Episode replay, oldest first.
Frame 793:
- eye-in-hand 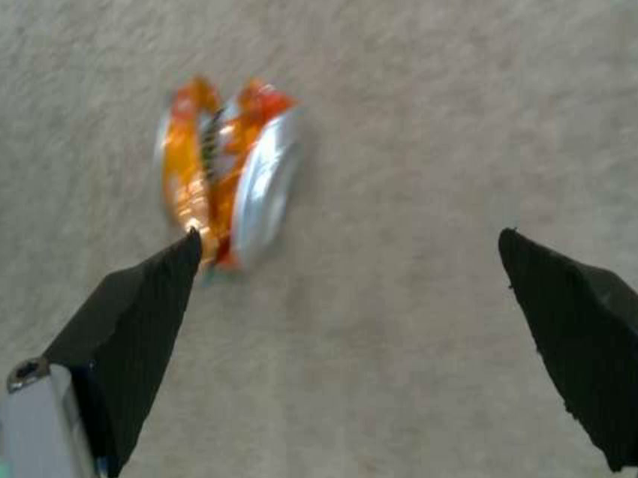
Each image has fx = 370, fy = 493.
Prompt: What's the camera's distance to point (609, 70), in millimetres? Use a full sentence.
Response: The z-distance from the camera to point (609, 70) is 184 mm.

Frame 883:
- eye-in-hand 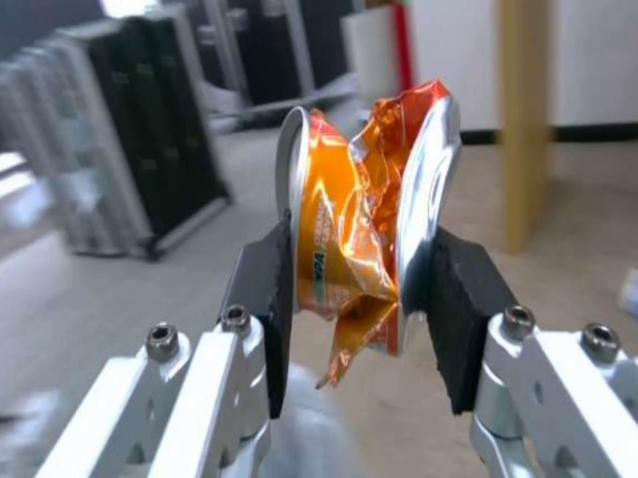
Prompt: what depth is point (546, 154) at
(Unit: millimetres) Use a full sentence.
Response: Looking through the camera, point (546, 154) is about 1066 mm away.

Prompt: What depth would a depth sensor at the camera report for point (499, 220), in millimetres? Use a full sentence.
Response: Judging by eye, point (499, 220) is 1056 mm from the camera.

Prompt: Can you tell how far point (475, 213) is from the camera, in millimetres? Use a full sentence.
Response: Point (475, 213) has a depth from the camera of 1122 mm.

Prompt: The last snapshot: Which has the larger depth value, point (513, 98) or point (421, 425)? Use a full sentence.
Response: Ranking point (513, 98) and point (421, 425) by depth, the farther comes out as point (513, 98).

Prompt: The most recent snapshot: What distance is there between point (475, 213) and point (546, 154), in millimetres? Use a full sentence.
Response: A straight line from point (475, 213) to point (546, 154) would be 240 mm long.

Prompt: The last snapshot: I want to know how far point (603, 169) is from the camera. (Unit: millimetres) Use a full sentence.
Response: In camera coordinates, point (603, 169) has a depth of 1086 mm.

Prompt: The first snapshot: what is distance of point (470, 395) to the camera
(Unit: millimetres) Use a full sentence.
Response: Looking through the camera, point (470, 395) is about 169 mm away.

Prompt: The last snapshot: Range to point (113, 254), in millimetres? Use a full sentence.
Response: The camera is separated from point (113, 254) by 1870 mm.

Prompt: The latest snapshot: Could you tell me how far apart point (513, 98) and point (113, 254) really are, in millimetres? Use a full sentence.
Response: As the crow flies, point (513, 98) to point (113, 254) is 1876 mm.

